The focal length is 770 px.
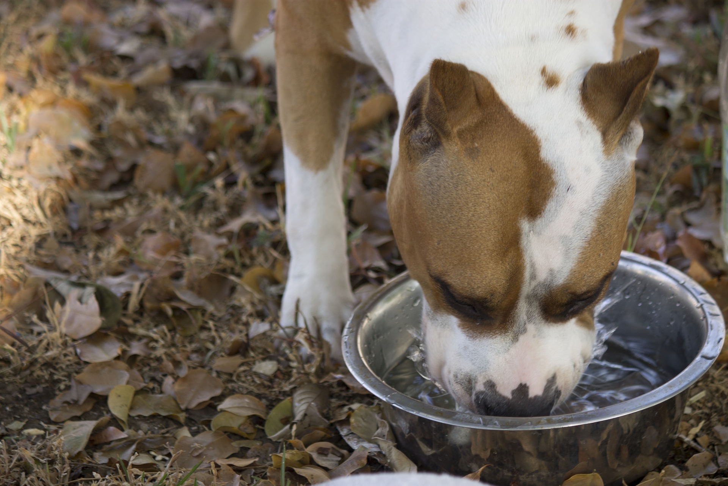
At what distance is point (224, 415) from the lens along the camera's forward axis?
217cm

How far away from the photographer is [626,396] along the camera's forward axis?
218 centimetres

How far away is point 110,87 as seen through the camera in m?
3.88

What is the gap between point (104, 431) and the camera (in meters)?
2.11

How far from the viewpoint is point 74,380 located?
2281mm

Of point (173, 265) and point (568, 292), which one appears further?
point (173, 265)

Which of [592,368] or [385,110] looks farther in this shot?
[385,110]

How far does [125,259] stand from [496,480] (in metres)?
1.69

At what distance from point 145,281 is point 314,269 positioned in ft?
2.10

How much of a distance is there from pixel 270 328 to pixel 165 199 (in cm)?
96

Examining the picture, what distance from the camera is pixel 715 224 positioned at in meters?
2.87

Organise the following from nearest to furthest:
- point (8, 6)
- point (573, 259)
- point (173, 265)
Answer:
point (573, 259)
point (173, 265)
point (8, 6)

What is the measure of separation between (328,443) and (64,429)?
2.36 ft

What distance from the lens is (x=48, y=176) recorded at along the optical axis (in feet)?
10.7

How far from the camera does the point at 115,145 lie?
11.9 ft

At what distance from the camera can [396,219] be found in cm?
202

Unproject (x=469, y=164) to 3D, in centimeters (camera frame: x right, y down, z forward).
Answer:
(23, -17, 171)

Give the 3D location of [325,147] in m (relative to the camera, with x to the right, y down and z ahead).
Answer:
(-0.12, -0.31, 2.53)

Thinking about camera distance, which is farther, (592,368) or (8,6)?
(8,6)

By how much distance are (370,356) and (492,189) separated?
0.71 m

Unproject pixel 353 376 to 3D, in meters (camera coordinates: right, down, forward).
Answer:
(-0.03, 0.35, 2.03)

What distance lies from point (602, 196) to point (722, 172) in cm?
172

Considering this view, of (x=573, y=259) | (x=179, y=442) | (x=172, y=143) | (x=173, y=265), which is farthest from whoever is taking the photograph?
(x=172, y=143)
